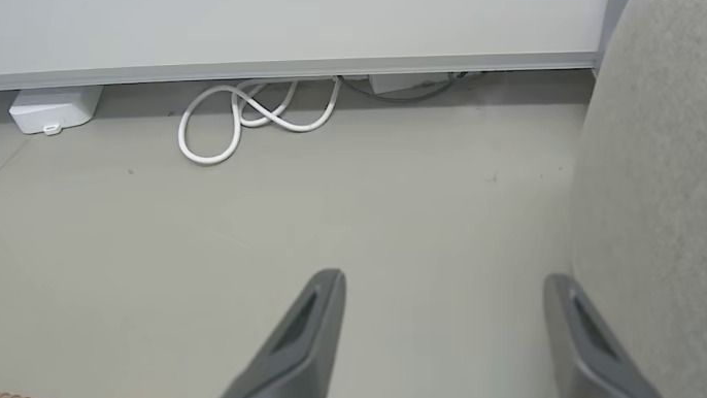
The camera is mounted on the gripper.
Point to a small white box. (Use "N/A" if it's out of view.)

(x=55, y=108)

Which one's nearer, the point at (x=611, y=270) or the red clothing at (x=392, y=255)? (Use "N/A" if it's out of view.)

N/A

